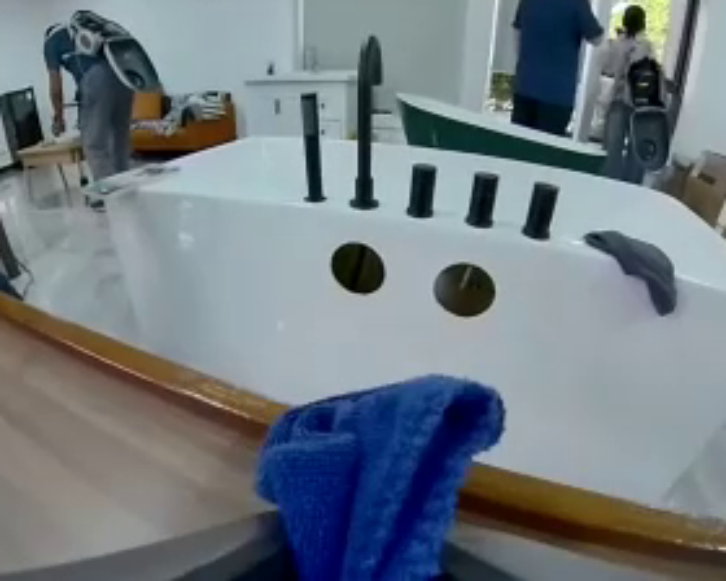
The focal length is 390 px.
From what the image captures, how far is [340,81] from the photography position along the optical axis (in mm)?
2996

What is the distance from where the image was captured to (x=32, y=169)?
2.805 meters

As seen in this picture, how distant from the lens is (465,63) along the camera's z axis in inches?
122.85

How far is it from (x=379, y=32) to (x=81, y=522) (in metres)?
3.890

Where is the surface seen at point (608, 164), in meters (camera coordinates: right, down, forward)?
(1.590, -0.838, 2.303)

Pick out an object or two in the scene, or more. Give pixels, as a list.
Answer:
- narrow wad [361,496]

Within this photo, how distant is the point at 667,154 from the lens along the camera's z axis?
2260 millimetres

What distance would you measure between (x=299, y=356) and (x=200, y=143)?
335.8cm

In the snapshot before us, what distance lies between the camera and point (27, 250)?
196.7cm

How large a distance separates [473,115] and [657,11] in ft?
6.902

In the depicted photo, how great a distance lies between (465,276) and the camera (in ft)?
2.270

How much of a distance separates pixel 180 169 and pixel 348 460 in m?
1.059

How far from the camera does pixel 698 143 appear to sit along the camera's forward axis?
8.375ft

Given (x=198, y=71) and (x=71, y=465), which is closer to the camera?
(x=71, y=465)

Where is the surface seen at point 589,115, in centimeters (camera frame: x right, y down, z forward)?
(190.0, -149.4, 295.2)

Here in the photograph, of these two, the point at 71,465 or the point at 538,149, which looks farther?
the point at 538,149

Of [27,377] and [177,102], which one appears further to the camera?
[177,102]

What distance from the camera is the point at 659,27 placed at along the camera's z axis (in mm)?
2470
